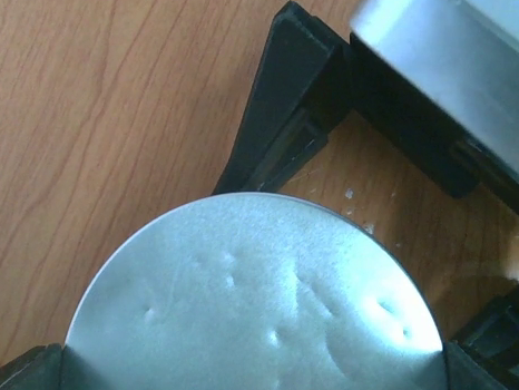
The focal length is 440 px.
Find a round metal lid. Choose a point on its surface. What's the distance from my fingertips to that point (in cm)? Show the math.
Where the fingertips would meet: at (250, 374), depth ≈ 9.5 cm
Round metal lid: at (250, 342), depth ≈ 9.2 cm
Ahead = object depth - fingertip depth = 9.2 - 9.5 = -0.3 cm
Right of the fingertips ≈ 0.0 cm
Down from the fingertips ≈ -0.8 cm
Straight-line distance = √(ahead² + right² + down²) = √((-0.3)² + 0.0² + (-0.8)²) = 0.9 cm
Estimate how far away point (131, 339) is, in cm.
9.4
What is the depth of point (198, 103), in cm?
17.6
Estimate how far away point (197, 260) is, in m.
0.097
